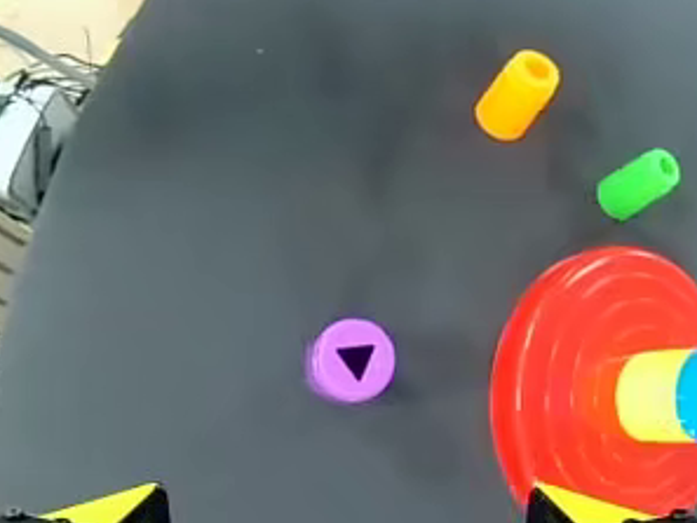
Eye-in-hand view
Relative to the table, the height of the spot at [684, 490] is 25 millimetres.
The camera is 239 millimetres above the table.
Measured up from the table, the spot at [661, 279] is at 22 millimetres.
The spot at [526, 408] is 23 millimetres above the table.
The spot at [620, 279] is 22 millimetres above the table.
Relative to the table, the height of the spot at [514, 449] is 18 millimetres.
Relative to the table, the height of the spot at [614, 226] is 0 millimetres.
